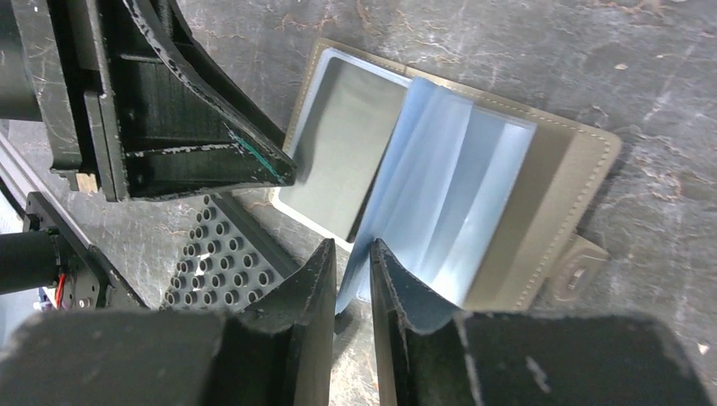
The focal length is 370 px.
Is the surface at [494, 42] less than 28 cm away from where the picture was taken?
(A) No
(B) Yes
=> (B) Yes
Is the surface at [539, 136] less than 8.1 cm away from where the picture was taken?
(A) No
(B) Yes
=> (A) No
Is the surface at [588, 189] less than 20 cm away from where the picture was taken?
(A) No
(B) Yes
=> (B) Yes
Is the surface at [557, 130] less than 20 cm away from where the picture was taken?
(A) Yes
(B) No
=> (A) Yes
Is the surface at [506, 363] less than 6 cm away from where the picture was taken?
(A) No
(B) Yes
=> (B) Yes
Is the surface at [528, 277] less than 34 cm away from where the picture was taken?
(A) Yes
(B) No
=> (A) Yes
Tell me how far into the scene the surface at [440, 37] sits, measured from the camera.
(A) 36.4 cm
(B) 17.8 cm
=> (B) 17.8 cm
